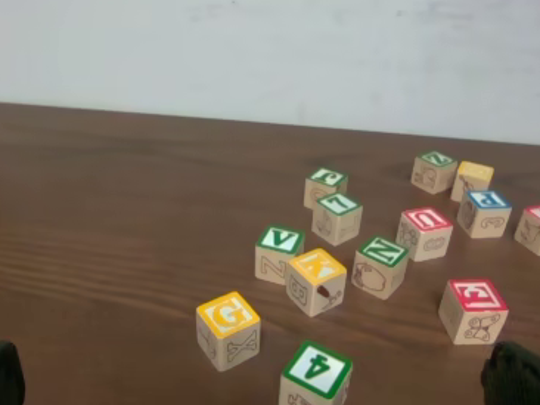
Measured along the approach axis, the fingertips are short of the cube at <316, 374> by 0.118 meters.
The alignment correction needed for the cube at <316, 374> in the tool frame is 0.036 meters right and 0.124 meters down.
